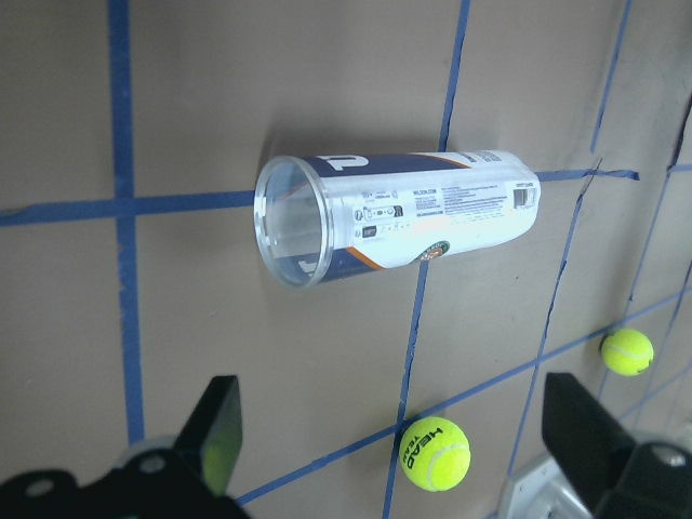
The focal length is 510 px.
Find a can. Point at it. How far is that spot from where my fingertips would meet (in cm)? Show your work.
Where the fingertips would meet: at (391, 380), depth ≈ 15.9 cm
Can: at (337, 216), depth ≈ 26.5 cm
Forward = object depth - fingertip depth = 26.5 - 15.9 = 10.6 cm
Right of the fingertips ≈ -2.0 cm
Down from the fingertips ≈ -6.0 cm
Distance = sqrt(forward^2 + right^2 + down^2) = sqrt(10.6^2 + (-2.0)^2 + (-6.0)^2) = 12.3 cm
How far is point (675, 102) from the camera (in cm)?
64.5
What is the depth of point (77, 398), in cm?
28.3
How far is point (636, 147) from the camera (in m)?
0.616
